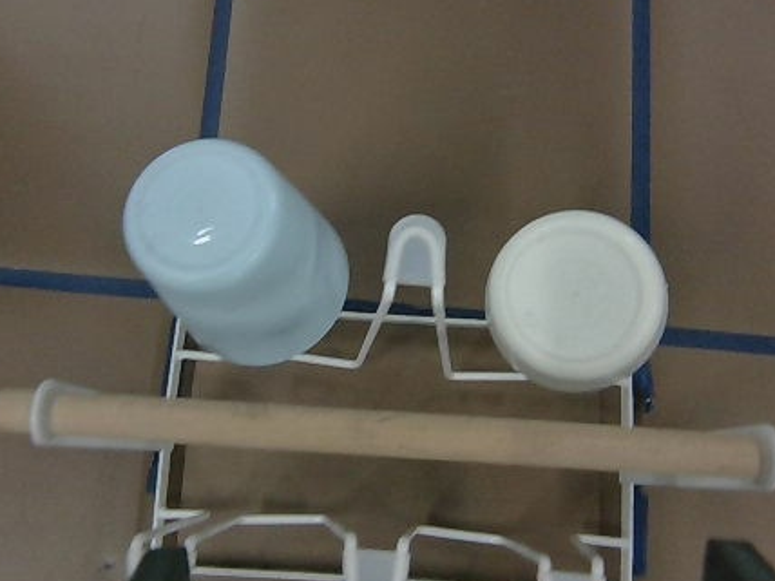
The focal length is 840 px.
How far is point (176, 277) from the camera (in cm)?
28.2
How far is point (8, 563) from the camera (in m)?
0.413
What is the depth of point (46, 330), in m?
0.439
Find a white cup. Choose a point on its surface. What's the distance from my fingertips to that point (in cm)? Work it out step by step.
Where the fingertips would meet: at (442, 563), depth ≈ 16.0 cm
White cup: at (229, 243), depth ≈ 28.2 cm
Ahead = object depth − fingertip depth = 28.2 − 16.0 = 12.2 cm
Right of the fingertips ≈ -6.2 cm
Down from the fingertips ≈ -6.3 cm
Total distance = √(ahead² + right² + down²) = √(12.2² + (-6.2)² + (-6.3)²) = 15.1 cm
